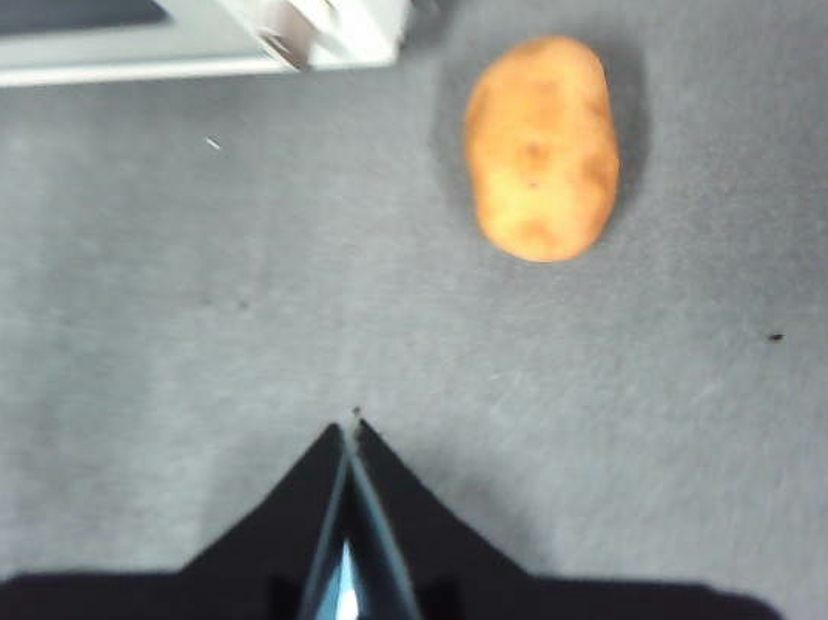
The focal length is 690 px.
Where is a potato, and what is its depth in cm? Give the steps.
Pixel: (543, 156)
Endpoints: (522, 43), (560, 259)
Apparent size = sqrt((560 - 522)^2 + (259 - 43)^2) = 219 px
Actual size ≈ 9.3 cm
Depth = focal length * actual size / apparent size = 690 * 9.3 / 219 = 29.3 cm
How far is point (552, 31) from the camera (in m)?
0.339
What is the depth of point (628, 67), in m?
0.323
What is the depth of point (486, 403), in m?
0.320
